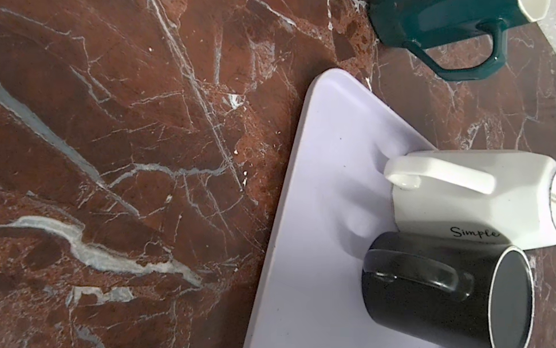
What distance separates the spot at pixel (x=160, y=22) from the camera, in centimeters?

22.6

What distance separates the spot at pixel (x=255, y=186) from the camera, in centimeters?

27.5

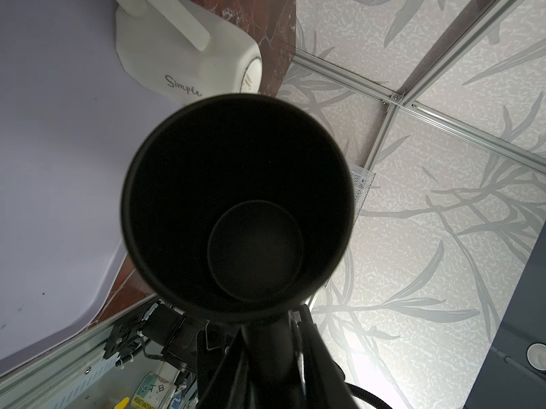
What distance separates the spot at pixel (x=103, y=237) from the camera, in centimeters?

28.3

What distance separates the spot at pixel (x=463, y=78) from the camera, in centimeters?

58.3

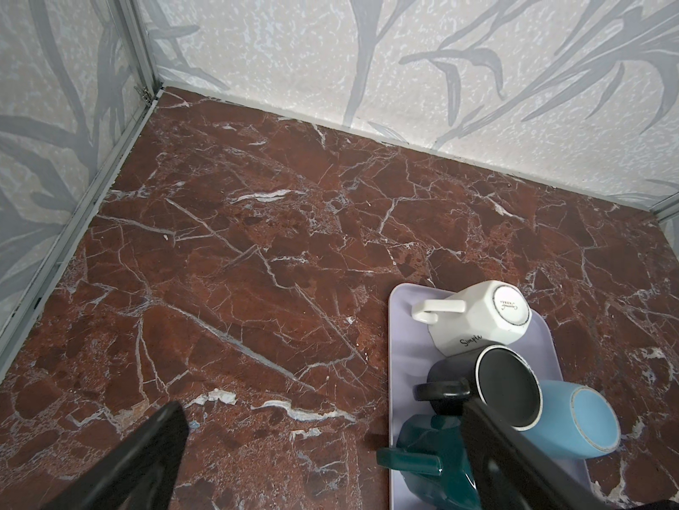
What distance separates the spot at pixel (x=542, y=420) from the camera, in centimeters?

33.1

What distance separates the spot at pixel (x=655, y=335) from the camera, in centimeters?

54.9

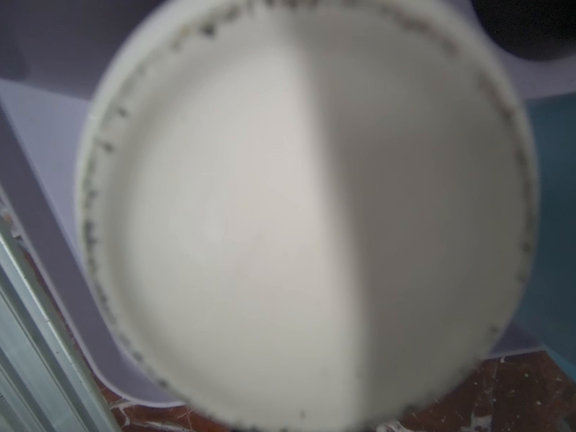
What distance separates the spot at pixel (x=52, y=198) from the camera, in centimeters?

12.4

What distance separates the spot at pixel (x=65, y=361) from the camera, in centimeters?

15.7

